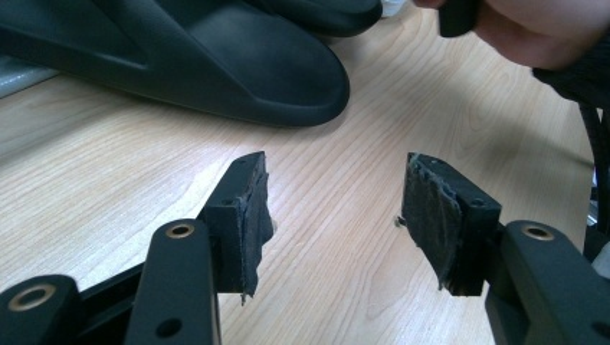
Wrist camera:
Between the black slippers at (217,65) and the spot at pixel (274,137), the one closer to the camera is the black slippers at (217,65).
The distance between the lens and the spot at pixel (334,109) is 22 cm.
Comparing the spot at pixel (466,316) with the spot at pixel (298,29), the nearer to the camera is the spot at pixel (466,316).
From where the picture was taken, the spot at pixel (61,262) is about 15 cm away.
The segment joining the black slippers at (217,65) and the spot at pixel (409,112) has a length of 17 cm.
